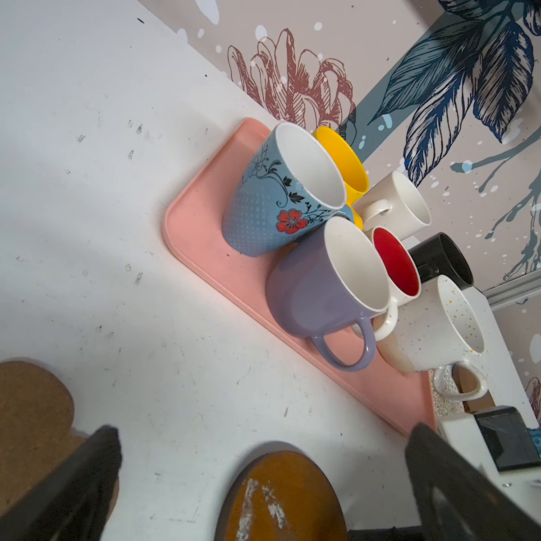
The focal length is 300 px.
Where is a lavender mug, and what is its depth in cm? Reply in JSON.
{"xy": [322, 290], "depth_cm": 24.6}
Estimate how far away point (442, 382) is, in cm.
43.7
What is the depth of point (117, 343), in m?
0.20
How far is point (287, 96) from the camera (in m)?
0.52
